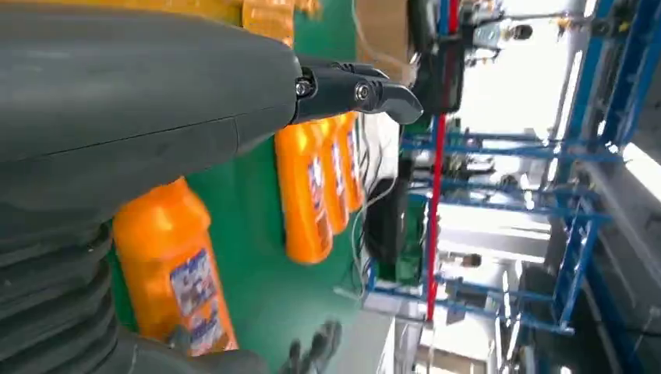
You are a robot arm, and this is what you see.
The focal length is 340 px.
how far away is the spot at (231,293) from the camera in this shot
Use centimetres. about 45.8 centimetres
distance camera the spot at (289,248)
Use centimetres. about 55.4 centimetres
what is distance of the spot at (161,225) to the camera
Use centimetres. about 23.0 centimetres
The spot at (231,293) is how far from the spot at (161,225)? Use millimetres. about 258 millimetres
